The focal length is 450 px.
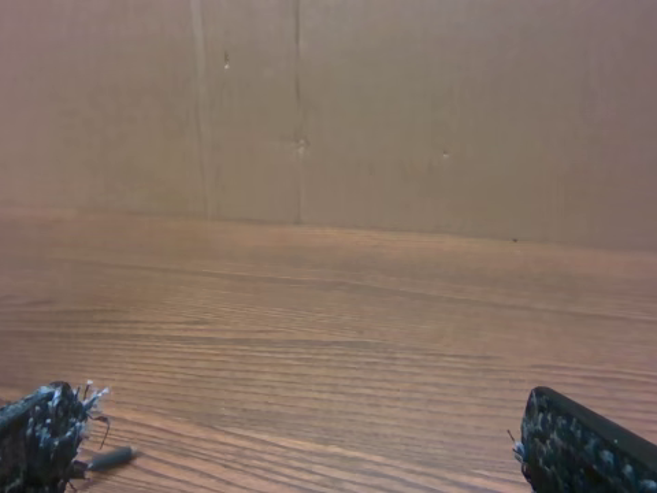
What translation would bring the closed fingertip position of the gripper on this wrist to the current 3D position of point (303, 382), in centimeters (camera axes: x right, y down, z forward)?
(-1.6, 7.6, 26.5)

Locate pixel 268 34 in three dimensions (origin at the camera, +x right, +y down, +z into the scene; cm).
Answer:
(-7.6, -27.0, 56.1)

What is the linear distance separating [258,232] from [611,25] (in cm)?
48.4

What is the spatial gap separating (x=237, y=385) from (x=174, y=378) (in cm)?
5.4

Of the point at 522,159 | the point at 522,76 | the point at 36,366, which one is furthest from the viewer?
the point at 522,159

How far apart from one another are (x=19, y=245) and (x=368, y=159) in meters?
0.494

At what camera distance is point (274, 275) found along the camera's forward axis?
519 millimetres

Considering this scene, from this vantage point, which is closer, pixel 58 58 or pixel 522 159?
pixel 522 159

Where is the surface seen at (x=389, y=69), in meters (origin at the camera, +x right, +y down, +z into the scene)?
(0.075, -0.219, 0.551)

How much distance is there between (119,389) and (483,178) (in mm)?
481

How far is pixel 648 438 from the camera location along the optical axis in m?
0.314

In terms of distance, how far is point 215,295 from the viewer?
478mm

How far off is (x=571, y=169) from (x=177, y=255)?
506 mm

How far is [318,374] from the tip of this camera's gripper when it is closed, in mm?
284

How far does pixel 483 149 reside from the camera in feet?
1.867

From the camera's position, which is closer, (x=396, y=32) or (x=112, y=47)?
(x=396, y=32)

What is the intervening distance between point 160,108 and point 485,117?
441 millimetres

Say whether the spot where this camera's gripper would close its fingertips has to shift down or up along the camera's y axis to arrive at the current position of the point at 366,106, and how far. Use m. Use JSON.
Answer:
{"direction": "up", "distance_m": 0.215}

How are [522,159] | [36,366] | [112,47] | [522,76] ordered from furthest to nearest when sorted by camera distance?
[112,47] > [522,159] > [522,76] > [36,366]

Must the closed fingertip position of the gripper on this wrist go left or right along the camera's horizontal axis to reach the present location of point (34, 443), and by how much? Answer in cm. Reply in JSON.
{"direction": "left", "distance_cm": 4.9}

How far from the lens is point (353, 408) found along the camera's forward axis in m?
0.336

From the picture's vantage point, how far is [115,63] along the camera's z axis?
0.611 metres

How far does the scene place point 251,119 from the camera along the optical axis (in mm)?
608

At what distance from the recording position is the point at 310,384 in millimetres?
358

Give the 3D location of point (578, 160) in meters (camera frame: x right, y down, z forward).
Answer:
(0.305, -0.105, 0.554)

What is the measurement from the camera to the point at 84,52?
0.613 meters

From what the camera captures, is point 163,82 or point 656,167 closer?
point 656,167
